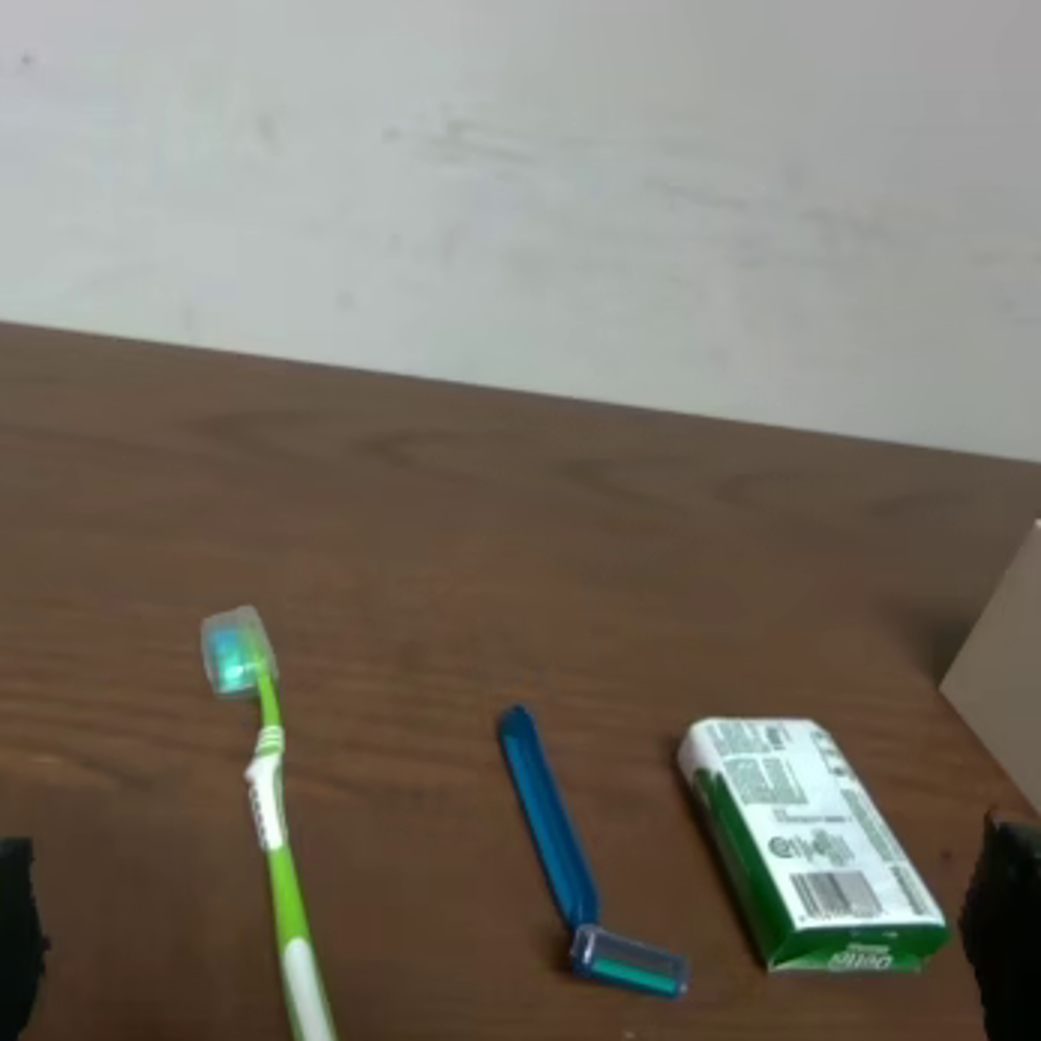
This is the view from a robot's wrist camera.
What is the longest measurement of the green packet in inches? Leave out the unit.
3.4
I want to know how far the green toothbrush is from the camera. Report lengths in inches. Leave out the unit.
13.6
